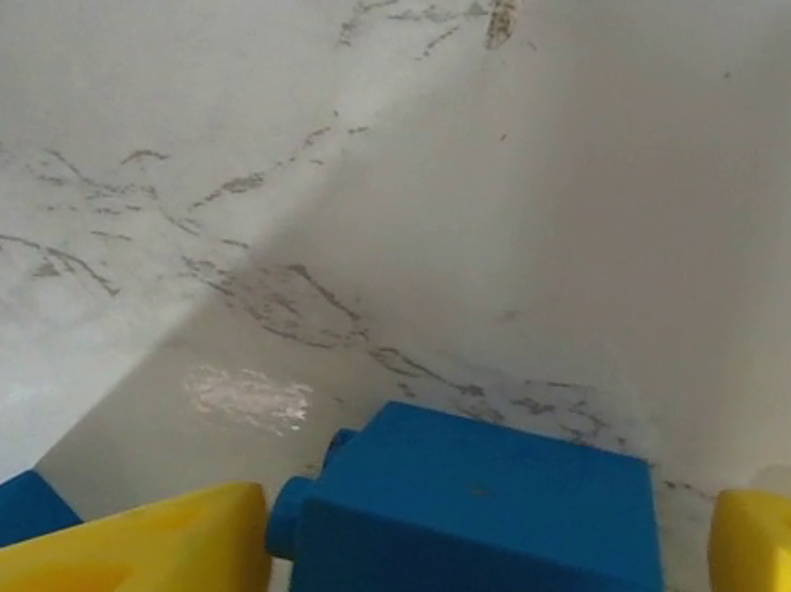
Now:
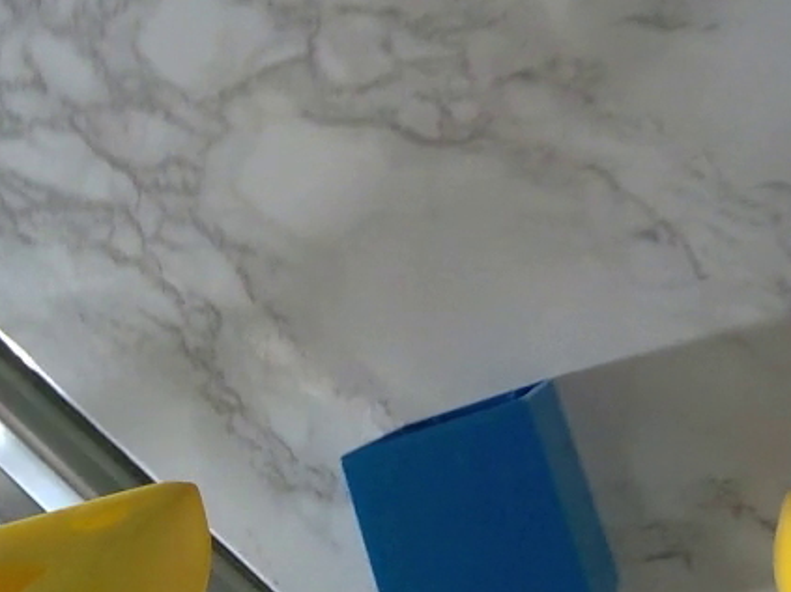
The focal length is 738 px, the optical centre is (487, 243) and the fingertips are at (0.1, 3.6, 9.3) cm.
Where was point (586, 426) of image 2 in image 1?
[90, 503]
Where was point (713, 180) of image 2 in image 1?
[74, 180]
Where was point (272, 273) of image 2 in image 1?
out of view
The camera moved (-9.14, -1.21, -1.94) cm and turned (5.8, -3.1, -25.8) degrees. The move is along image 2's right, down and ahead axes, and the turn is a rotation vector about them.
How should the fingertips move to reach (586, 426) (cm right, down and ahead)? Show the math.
In image 1: (90, 503)
Lens distortion: small
Without the rotation = (90, 503) rotated by (-5.8, 3.1, 25.8) degrees = (40, 385)
Shift in x = 40 − 586 = -546 px
Pixels from centre = 40 − 487 = -447 px
Depth = (focal length × move right − pixels from centre × move ahead) ÷ shift = (738 × (-9.14) − (-447) × (-1.94)) ÷ (-546) = (-6745.32 − 867.18) ÷ (-546) = -7612.5 ÷ (-546) = 13.9 cm
Right of the camera = (x − centre x) × depth ÷ focal length = (586 − 487) × 13.9 ÷ 738 = 1.9 cm
Down from the camera = (y − centre y) × depth ÷ focal length = (426 − 243) × 13.9 ÷ 738 = 3.4 cm
From the fingertips = (right, down, depth) − fingertips = (1.9, 3.4, 13.9) − (0.1, 3.6, 9.3) = (1.8, -0.2, 4.6) cm
If I closed now, would that point be between the fingertips? no
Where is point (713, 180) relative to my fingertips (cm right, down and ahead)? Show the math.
In image 1: (74, 180)
Lens distortion: small
Without the rotation = (74, 180) rotated by (-5.8, 3.1, 25.8) degrees = (178, 96)
Shift in x = 178 − 713 = -535 px
Pixels from centre = 178 − 487 = -309 px
Depth = (focal length × move right − pixels from centre × move ahead) ÷ shift = (738 × (-9.14) − (-309) × (-1.94)) ÷ (-535) = (-6745.32 − 599.46) ÷ (-535) = -7344.78 ÷ (-535) = 13.7 cm
Right of the camera = (x − centre x) × depth ÷ focal length = (713 − 487) × 13.7 ÷ 738 = 4.2 cm
Down from the camera = (y − centre y) × depth ÷ focal length = (180 − 243) × 13.7 ÷ 738 = -1.2 cm
From the fingertips = (right, down, depth) − fingertips = (4.2, -1.2, 13.7) − (0.1, 3.6, 9.3) = (4.1, -4.8, 4.4) cm
If I closed now, would that point be between the fingertips? no
